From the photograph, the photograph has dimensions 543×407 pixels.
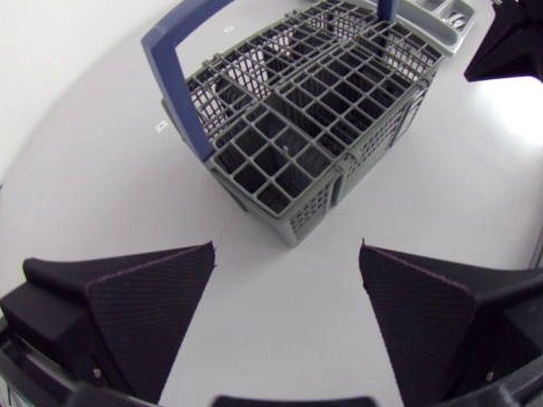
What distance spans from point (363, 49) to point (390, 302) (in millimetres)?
193

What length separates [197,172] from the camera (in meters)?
0.300

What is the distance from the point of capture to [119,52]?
44.6cm

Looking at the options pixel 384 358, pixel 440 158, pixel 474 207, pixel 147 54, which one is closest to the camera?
pixel 147 54

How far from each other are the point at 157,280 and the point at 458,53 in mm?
525

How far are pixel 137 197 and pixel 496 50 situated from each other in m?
0.420

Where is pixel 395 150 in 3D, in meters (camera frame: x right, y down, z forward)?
(0.144, -0.060, 0.270)

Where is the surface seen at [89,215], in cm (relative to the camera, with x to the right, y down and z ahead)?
(-26.7, 2.3, 30.8)

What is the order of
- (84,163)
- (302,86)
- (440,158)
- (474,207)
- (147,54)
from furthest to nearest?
(84,163) > (440,158) > (474,207) > (302,86) > (147,54)

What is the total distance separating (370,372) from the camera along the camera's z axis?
20.2 cm

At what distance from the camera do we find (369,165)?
0.244 meters

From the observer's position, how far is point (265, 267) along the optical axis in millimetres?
253

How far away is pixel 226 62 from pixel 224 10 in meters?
0.378

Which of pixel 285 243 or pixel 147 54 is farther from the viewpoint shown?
pixel 285 243

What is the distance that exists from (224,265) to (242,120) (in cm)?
15.6

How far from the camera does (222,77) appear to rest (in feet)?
0.612

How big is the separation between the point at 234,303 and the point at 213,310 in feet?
0.082

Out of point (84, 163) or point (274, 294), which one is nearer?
point (274, 294)

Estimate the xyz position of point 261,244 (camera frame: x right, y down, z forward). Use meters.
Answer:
(-0.010, 0.042, 0.261)

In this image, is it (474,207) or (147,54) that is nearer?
(147,54)

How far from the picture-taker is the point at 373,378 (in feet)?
0.652

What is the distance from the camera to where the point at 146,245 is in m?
0.280

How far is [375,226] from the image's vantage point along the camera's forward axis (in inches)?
9.77
